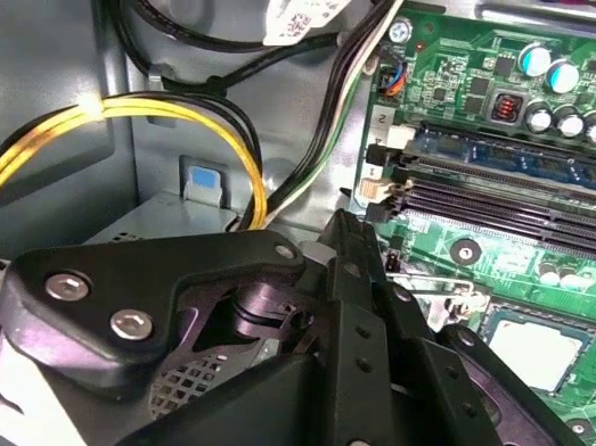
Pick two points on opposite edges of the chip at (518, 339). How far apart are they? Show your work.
Actual span ≈ 4.1 cm
Opposite edges: (483, 327), (577, 360)
Span in pixels = √((577 − 483)² + (360 − 327)²) = 100 px
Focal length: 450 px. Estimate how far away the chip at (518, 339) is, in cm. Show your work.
Depth = focal length × actual span ÷ span in pixels = 450 × 4.1 ÷ 100 = 18.4 cm
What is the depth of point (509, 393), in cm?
10.5
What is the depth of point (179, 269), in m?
0.087
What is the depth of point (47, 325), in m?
0.065
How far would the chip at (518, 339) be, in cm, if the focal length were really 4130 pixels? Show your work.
Depth = focal length × actual span ÷ span in pixels = 4130 × 4.1 ÷ 100 = 169.3 cm
